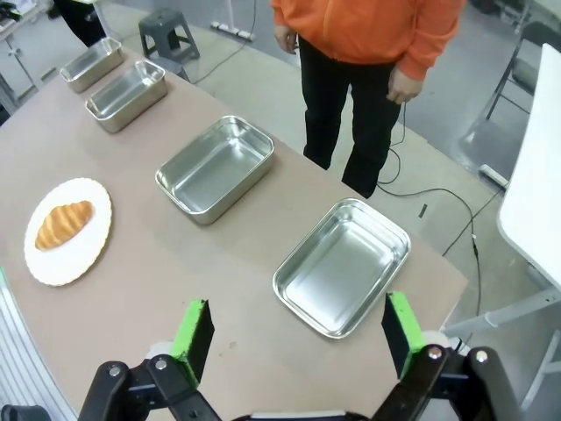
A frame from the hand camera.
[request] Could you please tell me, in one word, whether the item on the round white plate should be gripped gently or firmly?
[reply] Gently
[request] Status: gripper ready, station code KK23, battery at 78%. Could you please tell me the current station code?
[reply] The station code is KK23.
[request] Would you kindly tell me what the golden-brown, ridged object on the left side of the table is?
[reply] A croissant-shaped bread roll
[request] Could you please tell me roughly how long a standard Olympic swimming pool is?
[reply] A standard Olympic swimming pool is 50 metres long.
[request] Tell me which of pixel (x=385, y=182) and pixel (x=272, y=344) is more distant from the lens. Tell me briefly.
[reply] For pixel (x=385, y=182) versus pixel (x=272, y=344), the deeper object is pixel (x=385, y=182).
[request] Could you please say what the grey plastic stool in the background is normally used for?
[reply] Sitting on
